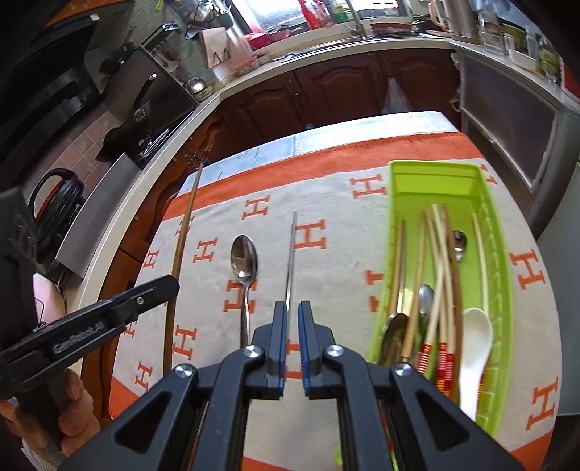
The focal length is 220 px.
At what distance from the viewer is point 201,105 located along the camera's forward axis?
78.1 centimetres

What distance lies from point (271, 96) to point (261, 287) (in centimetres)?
90.9

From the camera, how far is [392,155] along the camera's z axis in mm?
294

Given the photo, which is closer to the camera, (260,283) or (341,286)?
(341,286)

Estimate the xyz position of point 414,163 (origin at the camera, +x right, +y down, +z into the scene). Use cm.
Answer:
(14.2, -9.9, 21.4)

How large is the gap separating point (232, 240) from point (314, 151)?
0.214 metres

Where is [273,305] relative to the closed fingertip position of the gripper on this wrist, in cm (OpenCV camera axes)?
(-2.1, 2.6, 11.3)

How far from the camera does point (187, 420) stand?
1.89 inches

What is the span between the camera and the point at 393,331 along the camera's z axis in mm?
155

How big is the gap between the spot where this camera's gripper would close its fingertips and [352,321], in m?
0.095

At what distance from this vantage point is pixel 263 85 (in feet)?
2.507

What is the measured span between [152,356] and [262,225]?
0.271m

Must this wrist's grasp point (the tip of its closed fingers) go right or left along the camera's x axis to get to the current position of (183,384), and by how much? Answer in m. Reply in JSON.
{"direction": "left", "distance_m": 0.036}

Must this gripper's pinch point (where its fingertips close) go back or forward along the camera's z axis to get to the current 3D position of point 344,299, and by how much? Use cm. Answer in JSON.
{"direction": "forward", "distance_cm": 8.5}

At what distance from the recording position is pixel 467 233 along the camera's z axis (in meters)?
0.187

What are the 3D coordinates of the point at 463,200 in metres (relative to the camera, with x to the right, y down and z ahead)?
(0.212, -0.060, 0.207)

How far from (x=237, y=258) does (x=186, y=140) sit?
1.980ft

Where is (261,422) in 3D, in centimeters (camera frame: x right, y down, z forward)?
(-2.9, 17.2, 17.1)

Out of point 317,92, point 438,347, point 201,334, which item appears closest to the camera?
point 438,347

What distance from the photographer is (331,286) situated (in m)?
0.227

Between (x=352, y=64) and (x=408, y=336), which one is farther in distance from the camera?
(x=352, y=64)

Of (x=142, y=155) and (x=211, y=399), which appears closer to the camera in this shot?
(x=211, y=399)

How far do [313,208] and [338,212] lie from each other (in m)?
0.036

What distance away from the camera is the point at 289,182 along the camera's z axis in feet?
1.143

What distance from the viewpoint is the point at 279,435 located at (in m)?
0.158

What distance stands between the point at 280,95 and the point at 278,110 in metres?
0.077

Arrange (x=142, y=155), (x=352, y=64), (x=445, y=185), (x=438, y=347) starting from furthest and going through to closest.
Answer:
(x=352, y=64)
(x=142, y=155)
(x=445, y=185)
(x=438, y=347)
